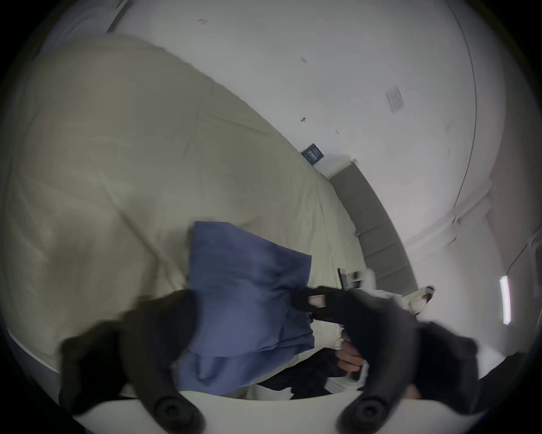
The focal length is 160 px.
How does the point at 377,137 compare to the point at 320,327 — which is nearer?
the point at 320,327

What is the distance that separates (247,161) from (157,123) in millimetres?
248

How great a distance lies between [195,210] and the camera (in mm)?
225

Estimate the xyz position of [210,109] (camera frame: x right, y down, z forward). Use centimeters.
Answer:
(-19.1, -33.8, 40.5)

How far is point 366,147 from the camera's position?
1.22m

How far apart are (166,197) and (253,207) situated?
0.599 ft

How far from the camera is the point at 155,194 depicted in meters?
0.18

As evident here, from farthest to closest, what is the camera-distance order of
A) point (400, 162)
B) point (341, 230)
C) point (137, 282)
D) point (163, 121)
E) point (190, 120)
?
point (400, 162), point (341, 230), point (190, 120), point (163, 121), point (137, 282)

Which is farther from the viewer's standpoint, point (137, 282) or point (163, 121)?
point (163, 121)

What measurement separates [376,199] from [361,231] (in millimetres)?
277

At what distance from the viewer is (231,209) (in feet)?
0.94

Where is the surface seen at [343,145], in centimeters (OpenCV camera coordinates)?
(62.3, -61.8, 120.8)

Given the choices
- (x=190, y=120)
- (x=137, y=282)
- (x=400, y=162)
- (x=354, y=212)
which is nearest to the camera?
(x=137, y=282)

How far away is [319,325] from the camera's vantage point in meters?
0.36

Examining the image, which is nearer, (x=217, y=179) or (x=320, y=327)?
(x=217, y=179)

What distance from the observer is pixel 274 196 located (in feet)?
1.43

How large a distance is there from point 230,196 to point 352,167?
131.4cm

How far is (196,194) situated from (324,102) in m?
1.13

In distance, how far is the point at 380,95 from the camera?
81.0 cm

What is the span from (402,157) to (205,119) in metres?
1.90

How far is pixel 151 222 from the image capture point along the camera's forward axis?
163 mm

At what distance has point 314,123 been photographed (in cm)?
104.2

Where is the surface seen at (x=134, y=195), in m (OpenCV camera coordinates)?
(-0.175, -0.029, 0.156)
